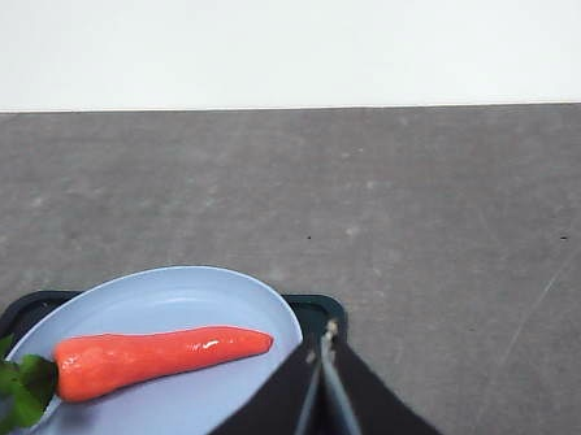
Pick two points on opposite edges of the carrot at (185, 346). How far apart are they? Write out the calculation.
Actual span ≈ 13.0 cm
Edge pixels: (59, 372), (261, 332)
Apparent span = √((261 − 59)² + (372 − 332)²) = 206 px
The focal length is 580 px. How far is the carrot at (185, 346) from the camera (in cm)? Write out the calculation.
Distance from the camera = focal length × actual span ÷ apparent span = 580 × 13.0 ÷ 206 = 36.6 cm
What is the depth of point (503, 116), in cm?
72.4
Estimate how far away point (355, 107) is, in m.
0.769
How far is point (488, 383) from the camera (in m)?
0.393
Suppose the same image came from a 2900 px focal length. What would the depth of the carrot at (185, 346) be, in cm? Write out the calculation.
Distance from the camera = focal length × actual span ÷ apparent span = 2900 × 13.0 ÷ 206 = 183.0 cm
